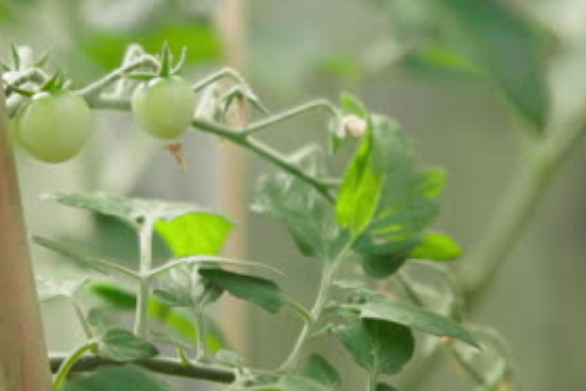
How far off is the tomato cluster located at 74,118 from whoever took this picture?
Roughly 482 mm.

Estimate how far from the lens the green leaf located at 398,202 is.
Roughly 547 mm.

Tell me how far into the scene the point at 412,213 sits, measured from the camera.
Roughly 546 mm.

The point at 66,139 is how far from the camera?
Roughly 482 mm.

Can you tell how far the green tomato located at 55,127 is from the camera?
Roughly 481 mm.

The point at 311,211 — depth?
Roughly 557 mm.

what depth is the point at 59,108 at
Roughly 481 mm.

